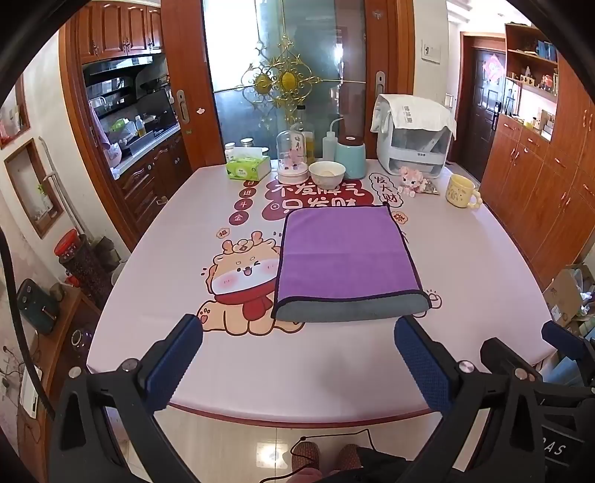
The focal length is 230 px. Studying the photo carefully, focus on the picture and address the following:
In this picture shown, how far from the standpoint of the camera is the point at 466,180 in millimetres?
601

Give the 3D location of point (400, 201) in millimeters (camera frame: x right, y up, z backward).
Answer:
(316, 126, -648)

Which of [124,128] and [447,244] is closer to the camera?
[447,244]

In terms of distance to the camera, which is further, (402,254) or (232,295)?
(402,254)

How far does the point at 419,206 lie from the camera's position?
2.049ft

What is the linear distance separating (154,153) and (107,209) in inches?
28.13

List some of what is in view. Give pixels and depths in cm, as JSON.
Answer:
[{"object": "tissue box", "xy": [248, 167], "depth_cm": 74.0}, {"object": "purple towel", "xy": [344, 253], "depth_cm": 49.2}, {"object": "pink table", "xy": [465, 283], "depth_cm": 40.8}, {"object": "yellow mug", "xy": [461, 192], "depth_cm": 58.1}, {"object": "pink plush toy", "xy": [412, 180], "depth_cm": 63.9}, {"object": "white bowl", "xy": [327, 174], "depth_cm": 69.7}]

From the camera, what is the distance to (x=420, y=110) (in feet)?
1.954

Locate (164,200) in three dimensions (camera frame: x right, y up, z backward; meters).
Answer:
(-1.135, 0.362, -1.702)

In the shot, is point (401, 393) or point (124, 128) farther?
point (124, 128)

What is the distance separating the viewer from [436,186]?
0.715m

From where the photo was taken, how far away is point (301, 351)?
13.47 inches

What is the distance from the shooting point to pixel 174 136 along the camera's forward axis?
5.866 ft

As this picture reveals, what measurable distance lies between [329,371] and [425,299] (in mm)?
221

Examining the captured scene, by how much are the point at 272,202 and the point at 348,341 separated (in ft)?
1.476

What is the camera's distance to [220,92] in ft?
2.427

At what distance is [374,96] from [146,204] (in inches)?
65.22

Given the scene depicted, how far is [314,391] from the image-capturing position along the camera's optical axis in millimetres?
290
